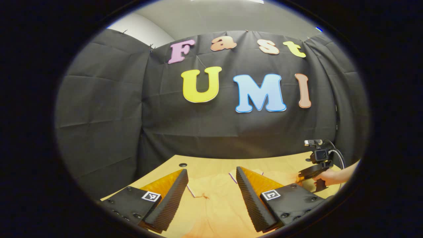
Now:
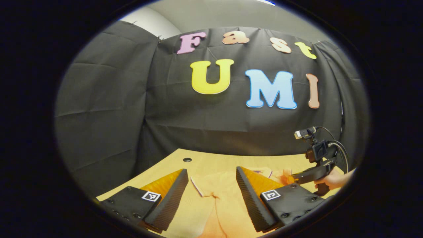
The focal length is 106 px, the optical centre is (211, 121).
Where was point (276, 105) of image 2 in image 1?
[265, 108]
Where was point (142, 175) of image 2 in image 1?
[142, 179]
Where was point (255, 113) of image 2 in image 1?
[245, 118]
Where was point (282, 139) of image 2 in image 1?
[274, 142]
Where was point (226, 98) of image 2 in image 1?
[216, 104]
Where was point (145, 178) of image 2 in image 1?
[145, 181]
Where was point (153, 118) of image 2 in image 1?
[149, 127]
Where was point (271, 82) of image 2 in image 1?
[259, 86]
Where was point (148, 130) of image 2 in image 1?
[146, 139]
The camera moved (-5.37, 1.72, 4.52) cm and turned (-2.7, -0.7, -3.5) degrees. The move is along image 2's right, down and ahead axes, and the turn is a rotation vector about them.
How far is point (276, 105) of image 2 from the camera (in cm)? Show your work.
In image 1: (265, 108)
Lens distortion: too large to triangulate
Depth by eye ≈ 67.2 cm
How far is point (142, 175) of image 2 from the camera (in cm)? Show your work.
In image 1: (142, 179)
Lens distortion: too large to triangulate
Depth by eye ≈ 38.6 cm
